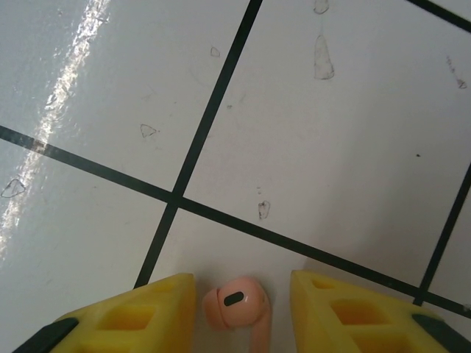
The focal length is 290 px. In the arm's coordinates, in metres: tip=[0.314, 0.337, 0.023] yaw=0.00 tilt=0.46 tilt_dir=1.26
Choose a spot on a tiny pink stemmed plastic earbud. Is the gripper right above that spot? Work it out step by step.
Tiny pink stemmed plastic earbud: pixel (239, 304)
Where the gripper would land: (241, 285)
Gap right in the image: about -0.001 m
Gap up in the image: about -0.006 m
Image right, in the arm's axes = (cos(yaw), sin(yaw)) = (cos(0.00), sin(0.00)) = (1.000, 0.000)
Image up, in the arm's axes = (-sin(yaw), cos(yaw)) = (0.000, 1.000)
Move = gap right * image right + gap up * image up = -0.001 * (1.000, 0.000) + (-0.006) * (0.000, 1.000) = (-0.001, -0.006) m
Target = tip + move = (0.314, 0.337) + (-0.001, -0.006) = (0.313, 0.331) m
Distance to move = sqrt((-0.001)^2 + (-0.006)^2) = 0.006 m
Lined up (within 0.02 m)? 0.006 < 0.02, so yes
